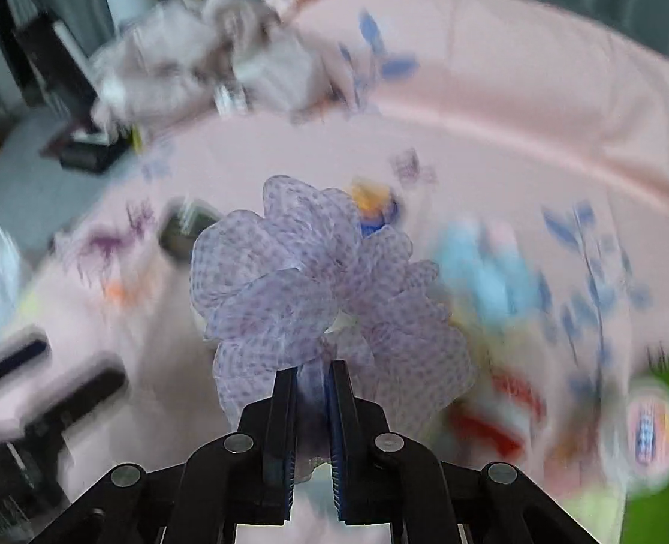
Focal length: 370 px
Of point column 564, row 421 and point column 180, row 83, the one sitting further away is point column 180, row 83.
Looking through the camera, the pink sheet located at column 494, row 106 is about 46.0 centimeters away.
From the viewpoint of this photo, point column 491, row 119 is 47.5 centimeters away.
In this image, the depth of point column 126, row 351 is roughly 30.0 centimeters.
The distance from the pink sheet located at column 494, row 106 to point column 491, row 119 is 2.1 centimeters.
Point column 419, row 181 has a depth from the camera of 41.6 centimeters.
Of point column 437, row 61 and point column 609, row 273, the one farther from the camera is point column 437, row 61.
